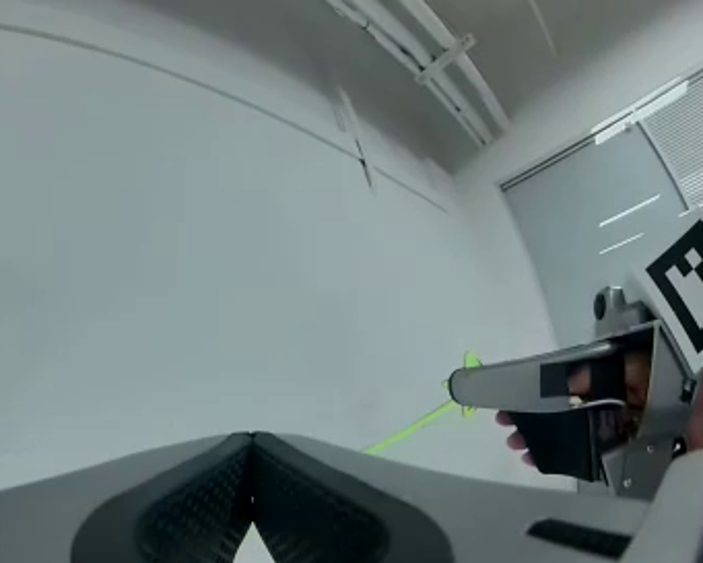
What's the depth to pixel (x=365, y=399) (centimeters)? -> 83.7 cm
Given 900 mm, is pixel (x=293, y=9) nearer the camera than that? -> no
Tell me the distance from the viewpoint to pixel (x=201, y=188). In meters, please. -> 0.669 m
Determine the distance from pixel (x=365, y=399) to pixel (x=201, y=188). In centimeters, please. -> 69.8 cm
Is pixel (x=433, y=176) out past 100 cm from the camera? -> yes
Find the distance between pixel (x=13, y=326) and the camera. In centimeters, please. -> 28.0 cm
